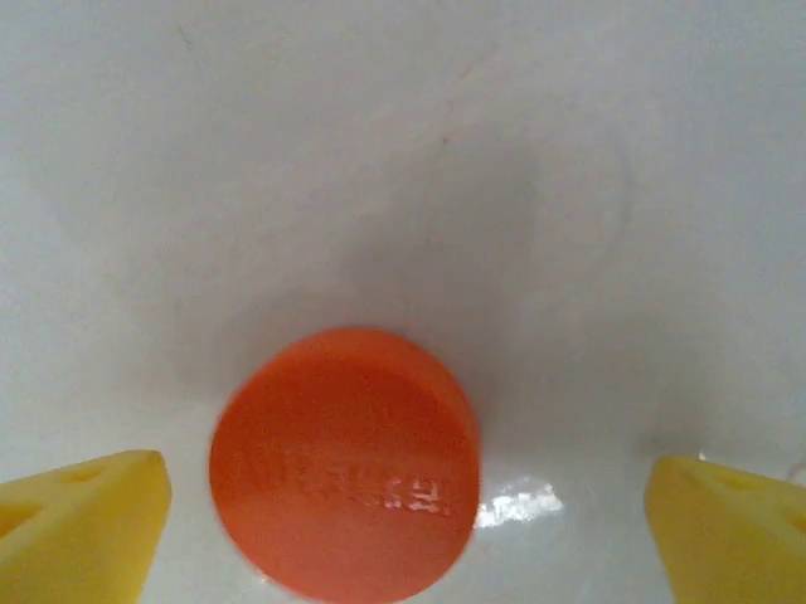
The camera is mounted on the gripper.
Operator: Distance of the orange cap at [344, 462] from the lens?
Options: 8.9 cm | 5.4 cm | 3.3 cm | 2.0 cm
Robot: 8.9 cm
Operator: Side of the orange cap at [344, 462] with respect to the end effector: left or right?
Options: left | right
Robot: left
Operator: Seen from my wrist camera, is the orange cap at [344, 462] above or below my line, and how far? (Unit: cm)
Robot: 0.7 cm up
